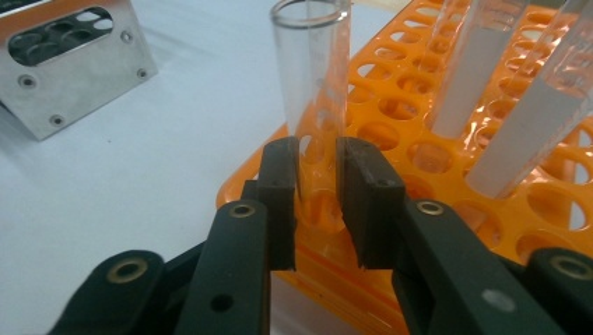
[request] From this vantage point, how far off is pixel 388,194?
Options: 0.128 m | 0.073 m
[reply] 0.073 m
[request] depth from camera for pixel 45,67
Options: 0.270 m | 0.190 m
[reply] 0.190 m
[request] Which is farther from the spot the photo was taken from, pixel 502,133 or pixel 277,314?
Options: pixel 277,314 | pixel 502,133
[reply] pixel 277,314
